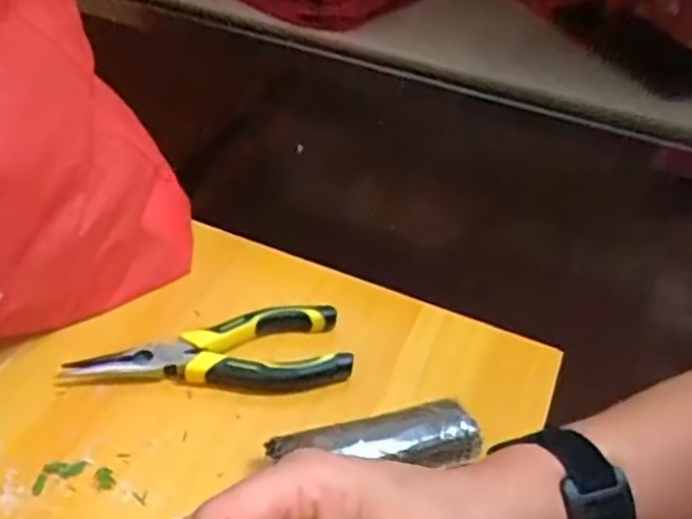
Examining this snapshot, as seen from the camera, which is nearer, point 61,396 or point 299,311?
point 61,396

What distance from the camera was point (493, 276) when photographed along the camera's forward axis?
91.0 cm

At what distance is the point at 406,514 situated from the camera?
0.251 metres

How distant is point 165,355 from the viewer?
0.429m

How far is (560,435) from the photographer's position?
31.2 cm

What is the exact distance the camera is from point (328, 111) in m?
0.749

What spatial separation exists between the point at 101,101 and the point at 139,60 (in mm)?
332

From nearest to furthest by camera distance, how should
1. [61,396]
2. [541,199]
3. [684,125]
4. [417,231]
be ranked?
[61,396], [684,125], [541,199], [417,231]

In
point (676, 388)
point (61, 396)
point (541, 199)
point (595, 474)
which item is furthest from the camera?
point (541, 199)

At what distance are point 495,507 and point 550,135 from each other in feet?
1.505

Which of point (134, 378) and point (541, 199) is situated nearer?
point (134, 378)

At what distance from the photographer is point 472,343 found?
1.659 feet

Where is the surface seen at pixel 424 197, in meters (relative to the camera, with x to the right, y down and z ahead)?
(0.088, -0.069, 0.825)

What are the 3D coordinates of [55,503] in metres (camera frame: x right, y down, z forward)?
(-0.145, 0.121, 0.369)

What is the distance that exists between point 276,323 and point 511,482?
0.704 ft

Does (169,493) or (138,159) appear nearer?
(169,493)

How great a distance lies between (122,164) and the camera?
0.459 m

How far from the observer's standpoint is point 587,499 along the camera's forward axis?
11.50 inches

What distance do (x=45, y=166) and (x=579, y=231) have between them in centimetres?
57.8

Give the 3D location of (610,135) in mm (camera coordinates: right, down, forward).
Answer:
(224, -105, 628)

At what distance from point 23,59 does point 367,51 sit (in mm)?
340

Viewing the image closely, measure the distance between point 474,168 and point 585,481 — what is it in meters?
0.492

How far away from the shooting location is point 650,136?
0.601m
